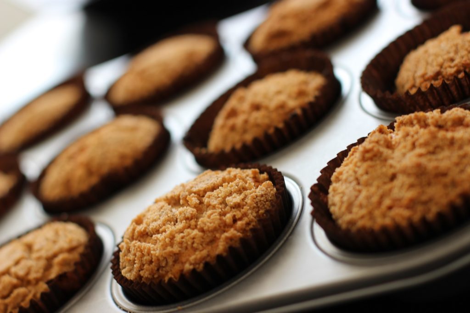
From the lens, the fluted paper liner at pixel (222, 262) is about 24.6 centimeters away.
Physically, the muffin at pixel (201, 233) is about 7.0 centimeters in length.
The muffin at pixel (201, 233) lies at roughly 25.2 centimeters from the camera.
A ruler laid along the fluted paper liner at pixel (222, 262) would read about 6.3 centimeters.
